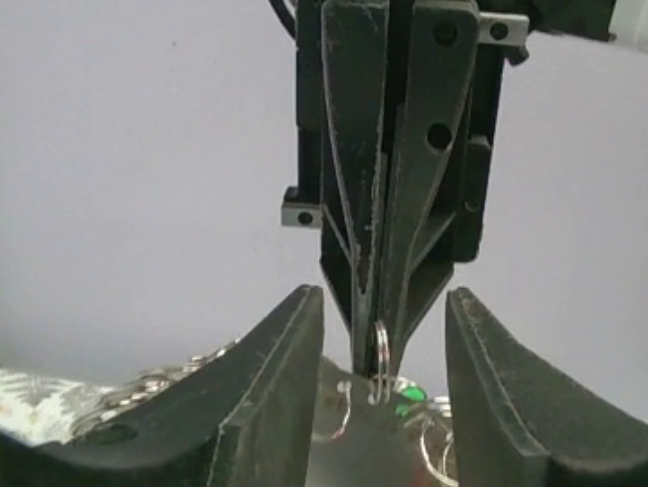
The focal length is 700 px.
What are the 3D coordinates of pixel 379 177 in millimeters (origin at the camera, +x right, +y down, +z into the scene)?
(18, -21, 219)

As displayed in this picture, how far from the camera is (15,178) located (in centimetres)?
84.9

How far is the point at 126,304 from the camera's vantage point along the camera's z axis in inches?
34.32

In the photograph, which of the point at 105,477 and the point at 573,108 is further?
the point at 573,108

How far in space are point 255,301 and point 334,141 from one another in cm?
62.9

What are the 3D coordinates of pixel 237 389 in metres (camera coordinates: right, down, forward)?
(-0.011, 0.019, 0.092)

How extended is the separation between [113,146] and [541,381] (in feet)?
2.556

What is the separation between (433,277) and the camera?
25.4 centimetres

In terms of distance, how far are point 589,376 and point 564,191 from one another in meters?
0.223

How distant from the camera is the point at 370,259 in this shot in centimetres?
21.3

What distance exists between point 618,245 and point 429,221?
22.47 inches

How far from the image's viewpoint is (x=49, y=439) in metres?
0.725

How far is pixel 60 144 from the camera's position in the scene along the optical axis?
2.706ft

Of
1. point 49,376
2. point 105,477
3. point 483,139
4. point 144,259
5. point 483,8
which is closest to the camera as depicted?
point 105,477

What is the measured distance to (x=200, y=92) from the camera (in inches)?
30.45

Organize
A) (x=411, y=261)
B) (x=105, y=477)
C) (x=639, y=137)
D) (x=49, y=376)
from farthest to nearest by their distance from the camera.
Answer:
(x=49, y=376) > (x=639, y=137) > (x=411, y=261) > (x=105, y=477)

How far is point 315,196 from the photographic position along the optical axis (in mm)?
276

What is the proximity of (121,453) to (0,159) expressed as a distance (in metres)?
0.861

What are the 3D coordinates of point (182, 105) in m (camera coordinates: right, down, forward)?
(-0.155, -0.153, 0.782)

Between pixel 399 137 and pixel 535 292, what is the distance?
1.955ft

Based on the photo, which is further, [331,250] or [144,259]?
[144,259]

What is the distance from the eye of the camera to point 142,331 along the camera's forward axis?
87.9 centimetres

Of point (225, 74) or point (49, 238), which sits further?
point (49, 238)
